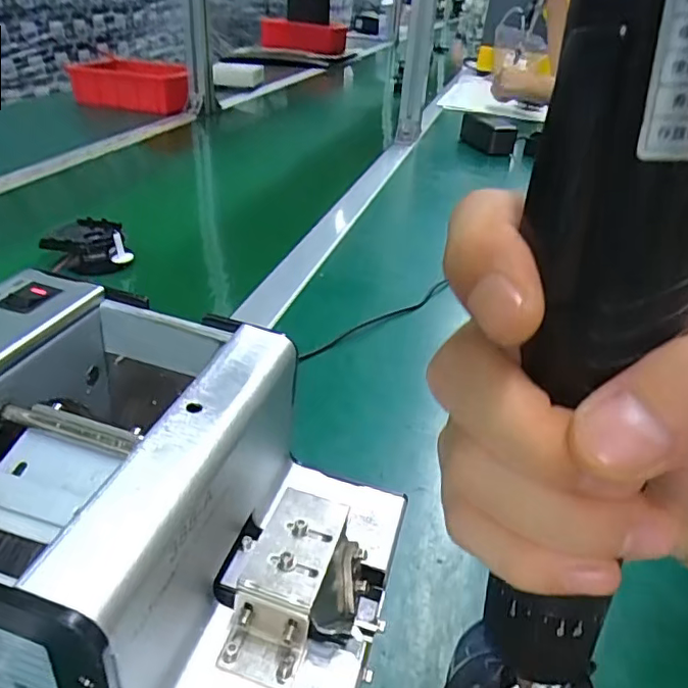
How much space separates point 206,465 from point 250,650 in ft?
0.219

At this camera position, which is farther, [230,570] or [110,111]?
[110,111]

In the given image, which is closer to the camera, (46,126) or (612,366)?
(612,366)

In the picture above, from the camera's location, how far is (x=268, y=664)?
0.592 feet

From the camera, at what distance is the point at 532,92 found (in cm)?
150.2

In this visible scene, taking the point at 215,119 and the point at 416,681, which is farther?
the point at 215,119

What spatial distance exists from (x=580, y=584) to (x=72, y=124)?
4.119 feet

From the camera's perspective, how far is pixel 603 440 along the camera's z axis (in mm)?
114

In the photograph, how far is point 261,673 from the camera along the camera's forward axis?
0.584ft

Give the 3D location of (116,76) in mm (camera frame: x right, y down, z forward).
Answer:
(-452, -533, 1141)

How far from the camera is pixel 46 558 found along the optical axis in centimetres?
13.0

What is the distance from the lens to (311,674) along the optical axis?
0.179m

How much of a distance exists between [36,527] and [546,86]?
161.8cm

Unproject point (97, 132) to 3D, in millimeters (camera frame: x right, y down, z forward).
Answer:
(-473, -406, 1101)

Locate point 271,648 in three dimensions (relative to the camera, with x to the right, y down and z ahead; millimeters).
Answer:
(-23, 98, 184)

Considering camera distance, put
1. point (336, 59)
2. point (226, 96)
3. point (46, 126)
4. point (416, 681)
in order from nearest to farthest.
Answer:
point (416, 681), point (46, 126), point (226, 96), point (336, 59)

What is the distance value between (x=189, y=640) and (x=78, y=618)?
72 millimetres

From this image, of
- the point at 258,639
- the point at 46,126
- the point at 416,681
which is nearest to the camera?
the point at 258,639

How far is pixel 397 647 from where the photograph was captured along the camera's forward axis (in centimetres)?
26.9

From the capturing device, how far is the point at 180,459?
0.525ft

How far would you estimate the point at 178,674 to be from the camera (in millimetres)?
175

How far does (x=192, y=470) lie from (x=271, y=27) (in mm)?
2430

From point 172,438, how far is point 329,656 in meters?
0.088
